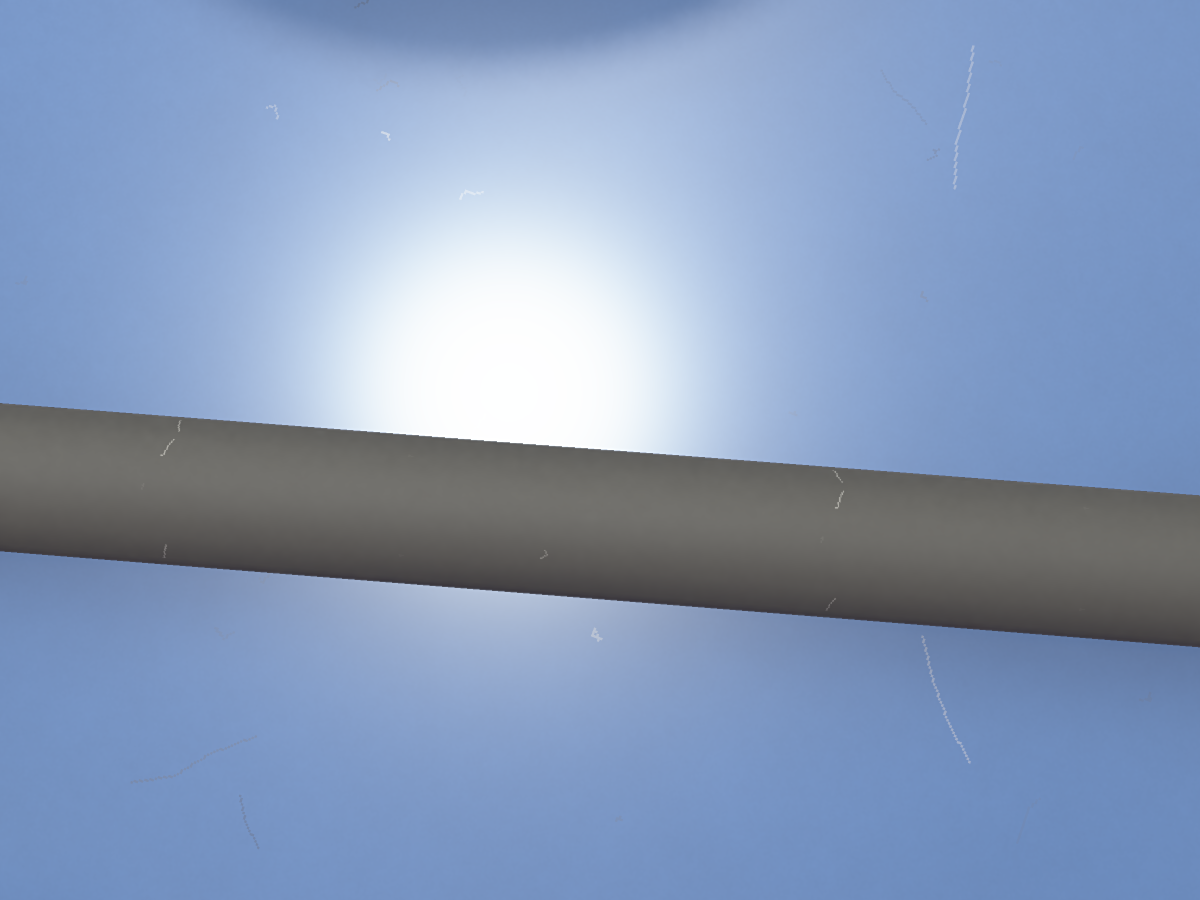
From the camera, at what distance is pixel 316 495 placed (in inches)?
8.34

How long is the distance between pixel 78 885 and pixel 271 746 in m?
0.04

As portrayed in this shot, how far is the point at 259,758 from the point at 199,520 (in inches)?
1.87

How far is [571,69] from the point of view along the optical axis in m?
0.24

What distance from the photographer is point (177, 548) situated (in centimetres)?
21.6

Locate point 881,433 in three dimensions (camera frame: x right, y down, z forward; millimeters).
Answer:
(50, -3, 237)

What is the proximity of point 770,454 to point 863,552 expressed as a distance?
0.03m

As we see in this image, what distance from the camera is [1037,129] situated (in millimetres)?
241

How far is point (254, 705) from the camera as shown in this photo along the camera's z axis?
234mm

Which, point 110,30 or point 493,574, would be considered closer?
point 493,574

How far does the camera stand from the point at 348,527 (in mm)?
212

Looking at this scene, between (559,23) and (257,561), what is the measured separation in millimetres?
112

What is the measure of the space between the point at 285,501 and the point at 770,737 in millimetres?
92

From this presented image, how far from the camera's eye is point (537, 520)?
0.692ft

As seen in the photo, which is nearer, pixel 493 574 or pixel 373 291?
pixel 493 574

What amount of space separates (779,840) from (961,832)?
0.103 ft

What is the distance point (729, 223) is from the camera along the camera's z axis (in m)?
0.24

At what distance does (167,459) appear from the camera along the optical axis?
0.701ft

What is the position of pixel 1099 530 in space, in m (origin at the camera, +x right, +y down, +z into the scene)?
(0.079, 0.013, 0.210)

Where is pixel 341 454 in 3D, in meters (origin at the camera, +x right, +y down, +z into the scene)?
(-0.042, 0.001, 0.215)

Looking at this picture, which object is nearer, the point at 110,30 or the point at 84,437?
the point at 84,437
